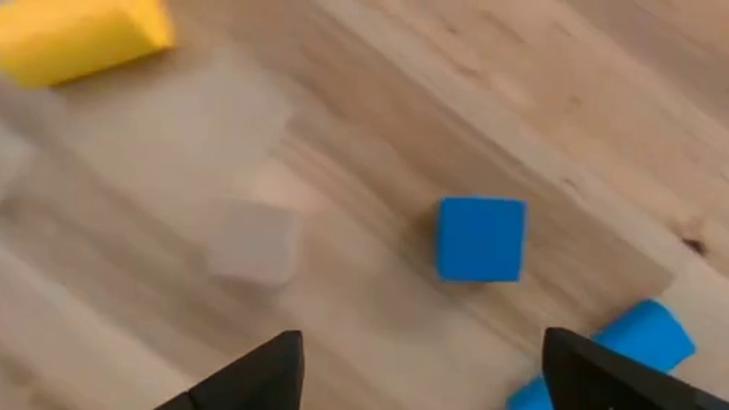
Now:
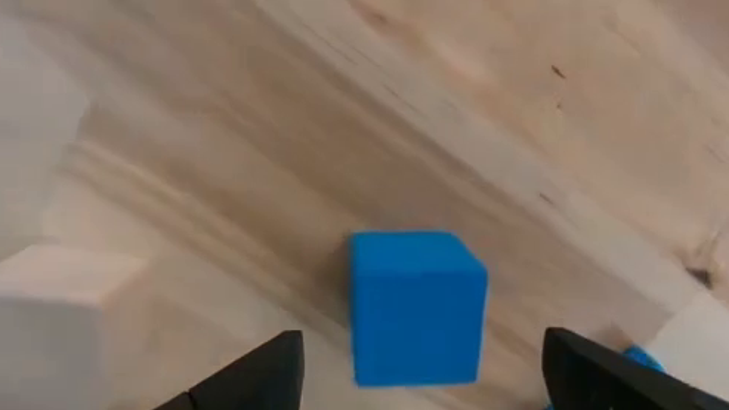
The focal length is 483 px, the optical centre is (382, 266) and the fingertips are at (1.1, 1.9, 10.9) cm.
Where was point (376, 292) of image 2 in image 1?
[455, 225]
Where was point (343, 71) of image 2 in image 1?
[443, 101]
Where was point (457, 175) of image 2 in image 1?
[512, 166]
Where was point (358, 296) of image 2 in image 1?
[443, 229]
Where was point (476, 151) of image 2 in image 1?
[523, 150]
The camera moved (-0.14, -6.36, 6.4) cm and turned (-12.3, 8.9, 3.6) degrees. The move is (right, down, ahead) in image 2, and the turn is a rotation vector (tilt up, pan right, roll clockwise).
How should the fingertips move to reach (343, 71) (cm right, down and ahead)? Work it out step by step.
Match in image 1: (443, 101)
Lens distortion: small
Without the rotation = (443, 101) rotated by (12.3, -8.9, -3.6) degrees = (355, -26)
Parallax in y = -26 − 71 = -97 px
Pixels from centre = -26 − 266 = -292 px
Depth = (focal length × move down − pixels from centre × move ahead) / parallax = (483 × (-6.36) − (-292) × 6.4) / (-97) = (-3071.88 − (-1868.8)) / (-97) = -1203.08 / (-97) = 12.4 cm
Right of the camera = (x − centre x) × depth / focal length = (343 − 382) × 12.4 / 483 = -1.0 cm
Down from the camera = (y − centre y) × depth / focal length = (71 − 266) × 12.4 / 483 = -5.0 cm
Offset = (right, down, depth) − fingertips = (-1.0, -5.0, 12.4) − (1.1, 1.9, 10.9) = (-2.1, -6.9, 1.5) cm
Between the fingers? no
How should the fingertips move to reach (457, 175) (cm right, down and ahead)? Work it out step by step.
Match in image 1: (512, 166)
Lens distortion: small
Without the rotation = (512, 166) rotated by (12.3, -8.9, -3.6) degrees = (430, 49)
Parallax in y = 49 − 175 = -126 px
Pixels from centre = 49 − 266 = -217 px
Depth = (focal length × move down − pixels from centre × move ahead) / parallax = (483 × (-6.36) − (-217) × 6.4) / (-126) = (-3071.88 − (-1388.8)) / (-126) = -1683.08 / (-126) = 13.4 cm
Right of the camera = (x − centre x) × depth / focal length = (457 − 382) × 13.4 / 483 = 2.1 cm
Down from the camera = (y − centre y) × depth / focal length = (175 − 266) × 13.4 / 483 = -2.5 cm
Offset = (right, down, depth) − fingertips = (2.1, -2.5, 13.4) − (1.1, 1.9, 10.9) = (1.0, -4.4, 2.5) cm
Between the fingers? no
